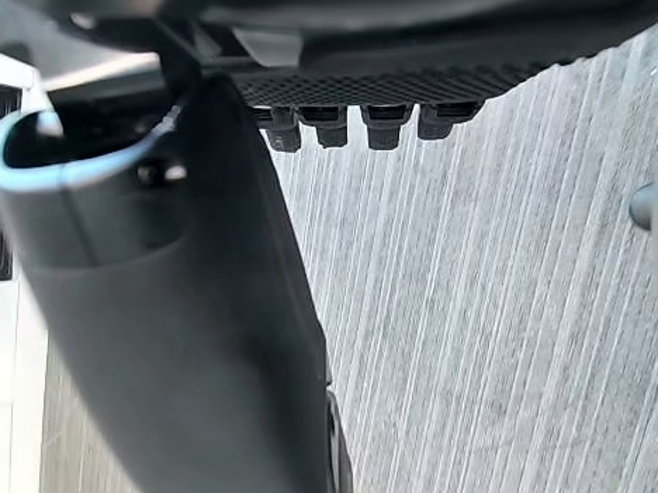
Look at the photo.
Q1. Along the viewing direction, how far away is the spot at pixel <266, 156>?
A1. ~6.6 cm

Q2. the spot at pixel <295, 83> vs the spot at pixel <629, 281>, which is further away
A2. the spot at pixel <629, 281>

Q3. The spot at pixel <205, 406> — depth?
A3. ~6.0 cm

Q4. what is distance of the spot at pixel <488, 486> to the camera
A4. ~67.9 cm

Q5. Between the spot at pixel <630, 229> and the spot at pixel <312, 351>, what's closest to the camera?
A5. the spot at pixel <312, 351>

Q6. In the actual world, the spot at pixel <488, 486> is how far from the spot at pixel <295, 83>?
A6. ~77.3 cm

